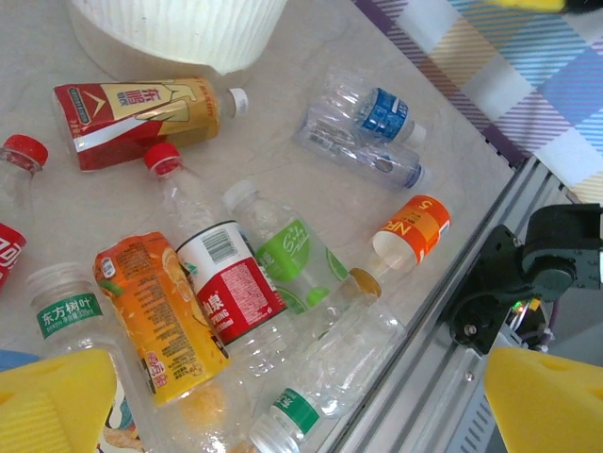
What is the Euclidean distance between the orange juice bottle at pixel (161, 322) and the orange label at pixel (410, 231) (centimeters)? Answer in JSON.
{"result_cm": 26.4}

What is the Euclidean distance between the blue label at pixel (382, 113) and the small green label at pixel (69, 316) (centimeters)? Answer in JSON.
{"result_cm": 39.5}

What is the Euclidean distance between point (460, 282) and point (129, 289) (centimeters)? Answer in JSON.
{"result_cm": 39.2}

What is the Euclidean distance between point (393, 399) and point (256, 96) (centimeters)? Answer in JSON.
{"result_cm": 38.6}

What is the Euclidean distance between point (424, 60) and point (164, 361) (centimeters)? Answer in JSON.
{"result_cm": 69.0}

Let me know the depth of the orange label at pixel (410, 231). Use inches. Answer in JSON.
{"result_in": 15.7}

